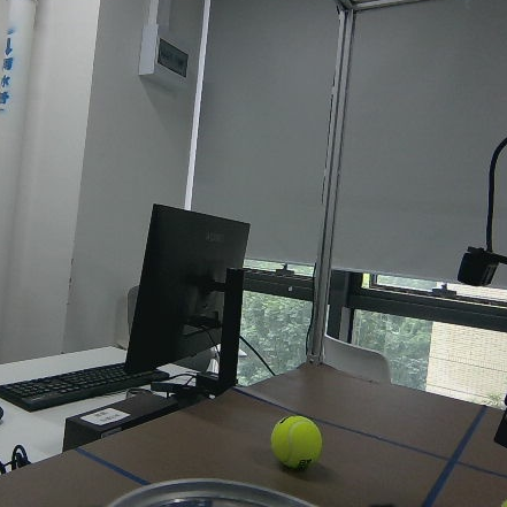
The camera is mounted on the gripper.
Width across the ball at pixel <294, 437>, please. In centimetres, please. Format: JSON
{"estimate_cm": 7}

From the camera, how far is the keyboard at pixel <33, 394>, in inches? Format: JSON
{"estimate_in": 45}

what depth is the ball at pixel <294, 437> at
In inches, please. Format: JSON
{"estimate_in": 28}

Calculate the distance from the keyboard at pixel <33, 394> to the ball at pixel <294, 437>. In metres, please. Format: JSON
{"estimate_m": 0.66}

